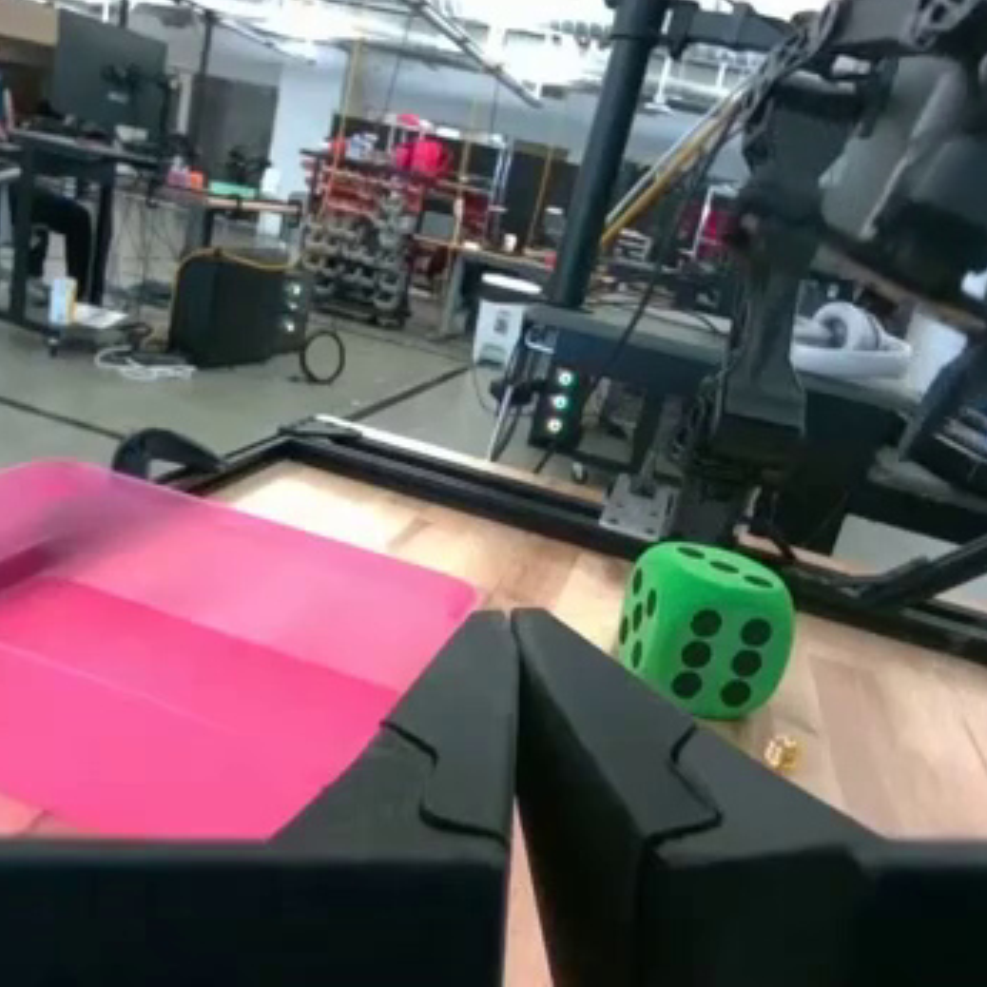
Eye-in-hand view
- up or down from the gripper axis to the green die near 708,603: down
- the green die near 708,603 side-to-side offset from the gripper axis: right by 14 cm
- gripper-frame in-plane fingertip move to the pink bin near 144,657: left by 15 cm, then down by 18 cm
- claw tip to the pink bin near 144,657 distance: 39 cm
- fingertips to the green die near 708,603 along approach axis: 35 cm
